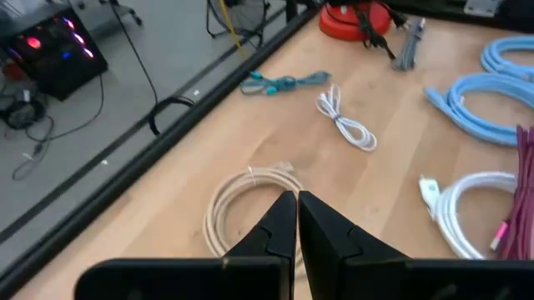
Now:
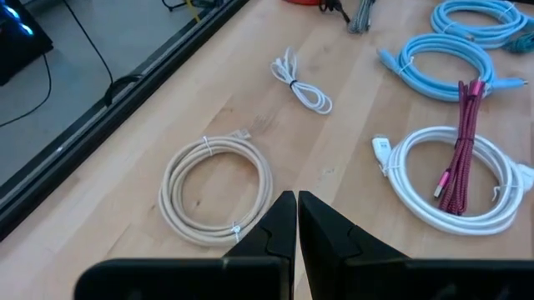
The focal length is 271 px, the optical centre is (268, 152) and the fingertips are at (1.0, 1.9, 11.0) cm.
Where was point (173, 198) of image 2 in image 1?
[216, 225]
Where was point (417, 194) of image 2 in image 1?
[470, 244]
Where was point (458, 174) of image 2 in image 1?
[519, 227]
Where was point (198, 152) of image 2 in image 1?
[243, 182]
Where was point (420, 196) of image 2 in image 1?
[473, 246]
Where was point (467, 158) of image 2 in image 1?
[530, 210]
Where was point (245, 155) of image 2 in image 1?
[289, 188]
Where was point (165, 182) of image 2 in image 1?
[210, 209]
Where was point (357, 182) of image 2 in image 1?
[403, 225]
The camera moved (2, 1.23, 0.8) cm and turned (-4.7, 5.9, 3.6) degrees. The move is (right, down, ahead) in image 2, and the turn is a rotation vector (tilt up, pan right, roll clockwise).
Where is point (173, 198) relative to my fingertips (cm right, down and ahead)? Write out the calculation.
In image 1: (216, 225)
Lens distortion: small
Without the rotation = (216, 225) rotated by (4.7, -5.9, -3.6) degrees = (192, 207)
Disparity in x = 192 − 173 = 19 px
Pixels from centre = 192 − 268 = -76 px
Depth = (focal length × move right − pixels from centre × move ahead) ÷ disparity = (271 × 2 − (-76) × 0.8) ÷ 19 = (542 − (-60.8)) ÷ 19 = 602.8 ÷ 19 = 31.7 cm
Right of the camera ≈ -11.3 cm
Down from the camera ≈ 5.3 cm
From the fingertips = (right, down, depth) − fingertips = (-11.3, 5.3, 31.7) − (1.0, 1.9, 11.0) = (-12.3, 3.4, 20.7) cm
Between the fingers? no
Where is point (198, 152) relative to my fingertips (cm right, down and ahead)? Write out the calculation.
In image 1: (243, 182)
Lens distortion: small
Without the rotation = (243, 182) rotated by (4.7, -5.9, -3.6) degrees = (216, 162)
Disparity in x = 216 − 198 = 18 px
Pixels from centre = 216 − 268 = -52 px
Depth = (focal length × move right − pixels from centre × move ahead) ÷ disparity = (271 × 2 − (-52) × 0.8) ÷ 18 = (542 − (-41.6)) ÷ 18 = 583.6 ÷ 18 = 32.4 cm
Right of the camera = (x − centre x) × depth ÷ focal length = (198 − 268) × 32.4 ÷ 271 = -8.4 cm
Down from the camera = (y − centre y) × depth ÷ focal length = (152 − 152) × 32.4 ÷ 271 = 0.0 cm
From the fingertips = (right, down, depth) − fingertips = (-8.4, 0.0, 32.4) − (1.0, 1.9, 11.0) = (-9.4, -1.9, 21.4) cm
Between the fingers? no
